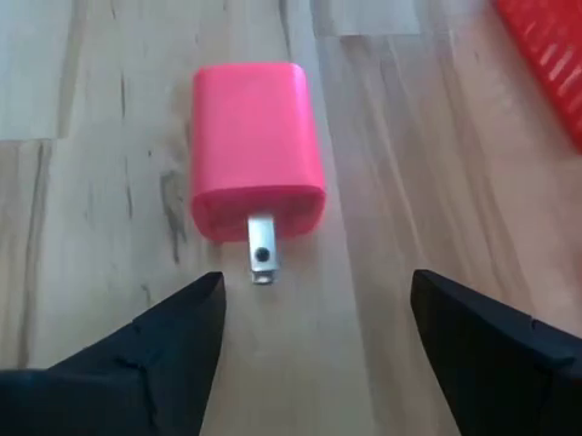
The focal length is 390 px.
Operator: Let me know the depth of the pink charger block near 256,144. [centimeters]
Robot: Approximately 9 cm.
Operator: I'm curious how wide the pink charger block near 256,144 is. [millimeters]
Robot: Approximately 31 mm.
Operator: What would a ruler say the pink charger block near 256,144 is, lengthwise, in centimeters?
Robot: Approximately 6 cm.
